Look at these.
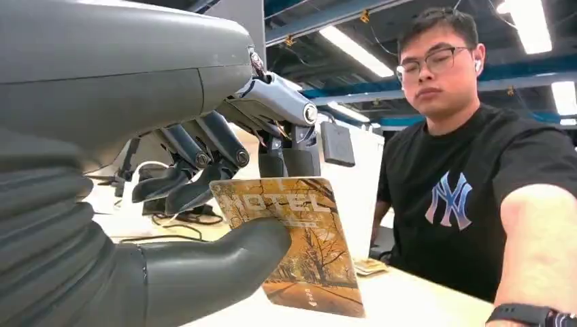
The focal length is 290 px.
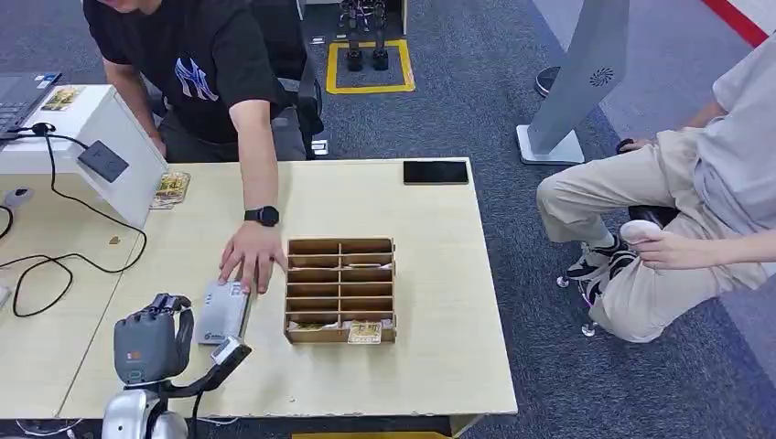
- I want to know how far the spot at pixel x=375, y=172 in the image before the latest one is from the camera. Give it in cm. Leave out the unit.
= 59.3
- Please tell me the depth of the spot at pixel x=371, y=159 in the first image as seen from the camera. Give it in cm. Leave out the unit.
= 58.6
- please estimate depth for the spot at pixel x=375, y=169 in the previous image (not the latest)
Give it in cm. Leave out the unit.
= 59.3
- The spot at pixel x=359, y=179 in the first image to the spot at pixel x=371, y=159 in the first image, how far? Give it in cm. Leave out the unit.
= 5.1
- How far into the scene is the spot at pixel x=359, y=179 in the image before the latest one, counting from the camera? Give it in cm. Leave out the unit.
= 57.0
